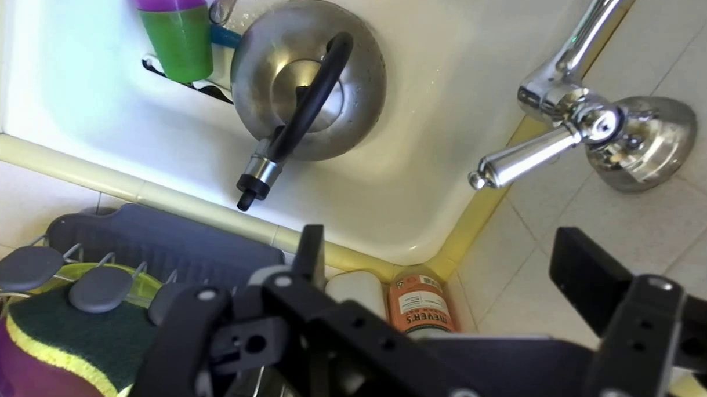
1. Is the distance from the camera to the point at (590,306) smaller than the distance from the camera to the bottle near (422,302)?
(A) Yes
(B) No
A
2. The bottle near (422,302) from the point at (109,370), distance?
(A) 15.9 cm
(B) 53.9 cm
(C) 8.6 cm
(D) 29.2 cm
D
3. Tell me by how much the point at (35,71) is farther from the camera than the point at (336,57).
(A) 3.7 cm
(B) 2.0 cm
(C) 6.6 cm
C
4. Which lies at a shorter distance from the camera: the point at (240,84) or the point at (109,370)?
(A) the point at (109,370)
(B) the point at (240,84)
A
